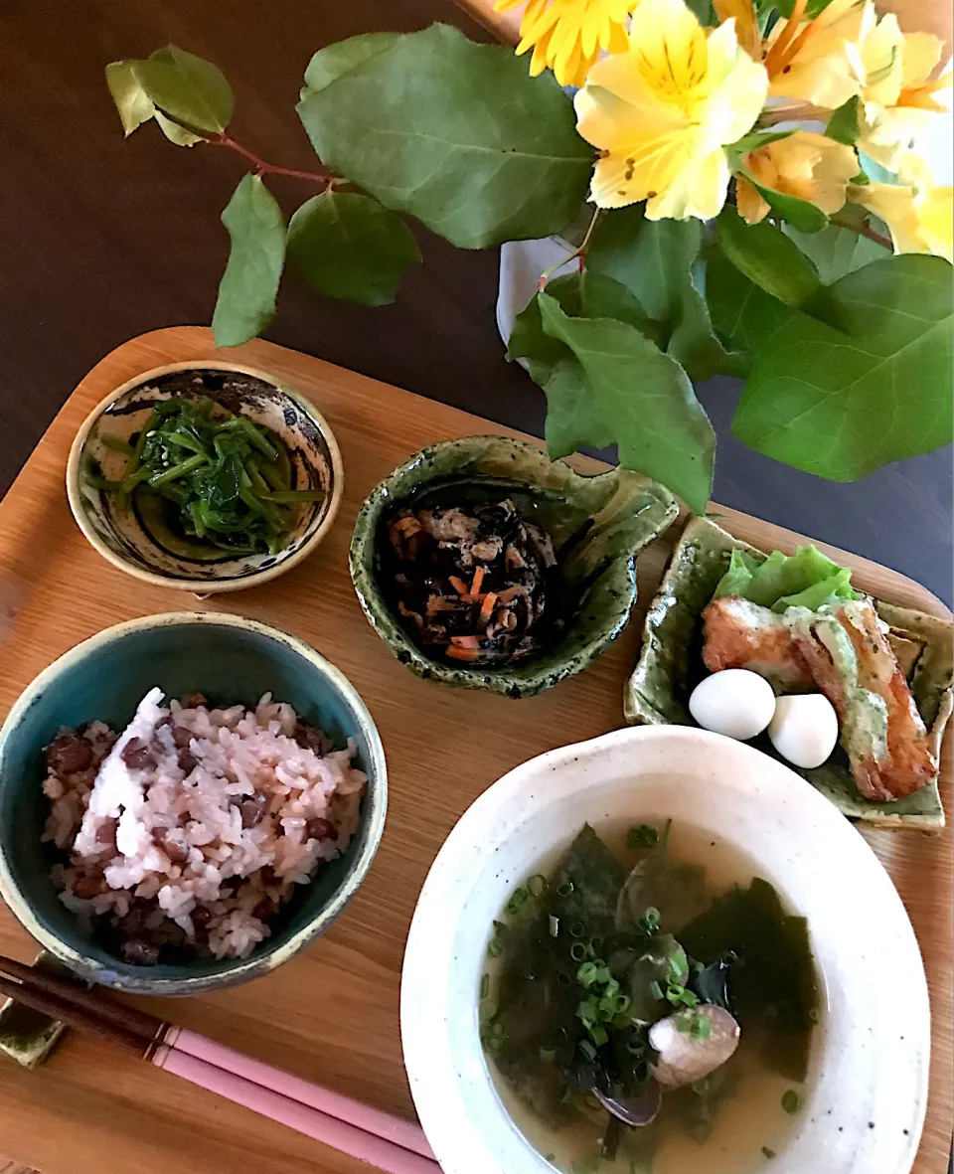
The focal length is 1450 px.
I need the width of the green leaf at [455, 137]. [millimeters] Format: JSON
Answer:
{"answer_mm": 52}
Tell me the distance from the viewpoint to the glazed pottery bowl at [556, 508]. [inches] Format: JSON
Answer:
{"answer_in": 20.4}
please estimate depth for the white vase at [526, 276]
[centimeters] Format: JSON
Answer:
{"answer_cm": 55.1}
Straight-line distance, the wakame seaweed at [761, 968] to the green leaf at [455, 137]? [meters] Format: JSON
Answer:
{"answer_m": 0.268}
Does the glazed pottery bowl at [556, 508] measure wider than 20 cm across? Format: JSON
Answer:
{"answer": false}
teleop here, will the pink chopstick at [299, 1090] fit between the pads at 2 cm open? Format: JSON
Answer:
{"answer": true}
